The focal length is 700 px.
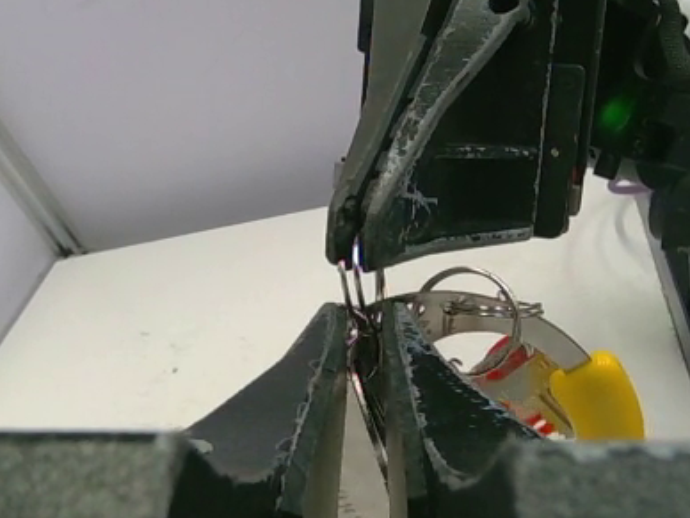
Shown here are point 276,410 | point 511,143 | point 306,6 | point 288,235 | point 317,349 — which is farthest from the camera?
point 288,235

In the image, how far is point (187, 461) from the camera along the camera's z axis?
0.04 meters

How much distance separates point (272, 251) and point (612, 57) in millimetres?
511

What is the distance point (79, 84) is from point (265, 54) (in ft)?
0.76

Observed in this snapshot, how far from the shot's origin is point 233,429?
0.08 meters

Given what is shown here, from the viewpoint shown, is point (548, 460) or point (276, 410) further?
point (276, 410)

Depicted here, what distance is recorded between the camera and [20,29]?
768 mm

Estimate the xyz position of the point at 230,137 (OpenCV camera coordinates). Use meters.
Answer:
(-0.134, -0.142, 0.816)

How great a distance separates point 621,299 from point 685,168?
258 mm

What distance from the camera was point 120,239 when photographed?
958 mm

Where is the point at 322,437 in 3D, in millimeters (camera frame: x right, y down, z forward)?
(-3, 22, 86)

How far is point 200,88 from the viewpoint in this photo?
0.78 m

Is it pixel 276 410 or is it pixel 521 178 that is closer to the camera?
pixel 276 410

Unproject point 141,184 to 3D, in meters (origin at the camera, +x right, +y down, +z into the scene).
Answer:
(-0.257, -0.095, 0.887)

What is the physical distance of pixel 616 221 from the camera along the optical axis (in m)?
0.62

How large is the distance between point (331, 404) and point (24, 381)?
0.73 meters

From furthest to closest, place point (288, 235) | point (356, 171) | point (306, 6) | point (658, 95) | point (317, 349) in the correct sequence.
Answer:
point (288, 235) > point (306, 6) > point (658, 95) > point (356, 171) > point (317, 349)

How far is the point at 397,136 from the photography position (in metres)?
0.15

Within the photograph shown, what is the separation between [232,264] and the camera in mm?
771

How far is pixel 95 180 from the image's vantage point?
0.90 metres

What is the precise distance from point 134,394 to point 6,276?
32.0 cm

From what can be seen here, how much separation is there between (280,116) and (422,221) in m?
0.65

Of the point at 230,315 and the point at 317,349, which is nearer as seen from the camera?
the point at 317,349
